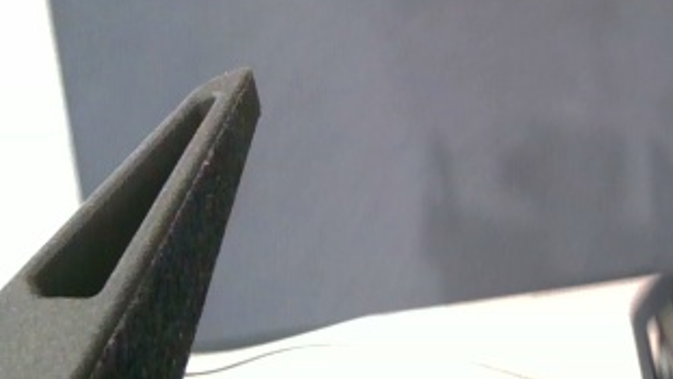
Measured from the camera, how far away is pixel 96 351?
0.077 m

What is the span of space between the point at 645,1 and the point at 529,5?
0.055 metres

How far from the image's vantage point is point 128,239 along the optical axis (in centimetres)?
9.7

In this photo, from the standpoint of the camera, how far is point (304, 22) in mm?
358

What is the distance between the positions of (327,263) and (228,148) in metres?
0.261

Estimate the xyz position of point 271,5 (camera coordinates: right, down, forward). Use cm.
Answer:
(-3.2, -9.4, 36.2)

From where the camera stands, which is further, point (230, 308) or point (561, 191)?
point (230, 308)

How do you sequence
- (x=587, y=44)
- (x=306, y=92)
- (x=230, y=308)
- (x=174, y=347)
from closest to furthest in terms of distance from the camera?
(x=174, y=347)
(x=587, y=44)
(x=306, y=92)
(x=230, y=308)

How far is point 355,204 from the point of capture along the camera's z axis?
1.184ft

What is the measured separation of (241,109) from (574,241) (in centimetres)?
25.0

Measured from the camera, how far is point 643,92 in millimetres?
309

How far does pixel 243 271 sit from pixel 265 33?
0.405ft

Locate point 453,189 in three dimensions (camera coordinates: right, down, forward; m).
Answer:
(0.058, 0.000, 0.344)

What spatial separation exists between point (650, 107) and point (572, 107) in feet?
0.120

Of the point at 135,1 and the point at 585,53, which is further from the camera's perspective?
the point at 135,1

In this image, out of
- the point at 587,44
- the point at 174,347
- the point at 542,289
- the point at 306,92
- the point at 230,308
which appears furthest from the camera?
the point at 230,308

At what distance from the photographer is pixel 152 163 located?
0.340 feet

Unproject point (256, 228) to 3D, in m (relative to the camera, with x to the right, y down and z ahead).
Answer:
(-0.039, 0.019, 0.379)

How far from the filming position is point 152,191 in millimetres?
102

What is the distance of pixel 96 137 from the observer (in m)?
0.401

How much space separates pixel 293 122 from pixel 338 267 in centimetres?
7.7

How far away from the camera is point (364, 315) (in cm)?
36.6

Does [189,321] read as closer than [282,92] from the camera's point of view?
Yes
